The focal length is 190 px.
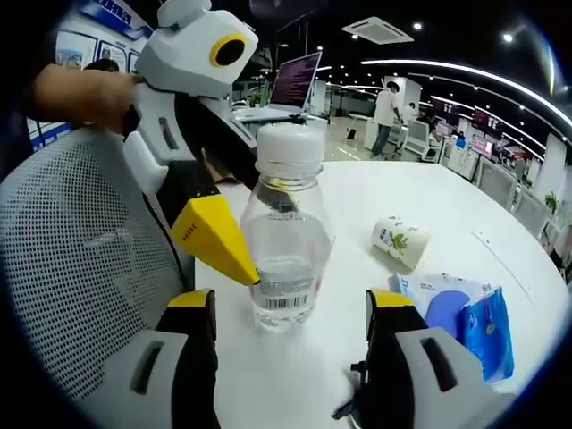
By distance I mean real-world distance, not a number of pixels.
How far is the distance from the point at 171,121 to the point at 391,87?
3.97 m

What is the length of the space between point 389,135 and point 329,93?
9.649ft

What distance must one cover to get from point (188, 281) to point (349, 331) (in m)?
0.20

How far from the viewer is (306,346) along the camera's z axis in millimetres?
149

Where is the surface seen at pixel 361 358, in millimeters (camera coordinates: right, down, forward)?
(70, 144, 133)

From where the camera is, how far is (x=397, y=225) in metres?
0.23

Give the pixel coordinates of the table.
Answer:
(465, 206)

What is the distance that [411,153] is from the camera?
96.38 inches

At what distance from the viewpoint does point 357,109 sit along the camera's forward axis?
16.073ft

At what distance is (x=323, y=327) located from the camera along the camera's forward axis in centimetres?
16.7

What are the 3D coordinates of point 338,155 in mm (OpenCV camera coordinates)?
(888, -1011, 3276)

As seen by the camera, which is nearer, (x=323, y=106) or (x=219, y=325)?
(x=219, y=325)

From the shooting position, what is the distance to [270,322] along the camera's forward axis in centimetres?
14.2

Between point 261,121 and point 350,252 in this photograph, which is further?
point 261,121

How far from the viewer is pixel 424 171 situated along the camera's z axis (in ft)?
2.20

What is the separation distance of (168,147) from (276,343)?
18.2 cm

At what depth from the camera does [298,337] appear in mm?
157

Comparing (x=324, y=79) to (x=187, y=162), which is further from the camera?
(x=324, y=79)
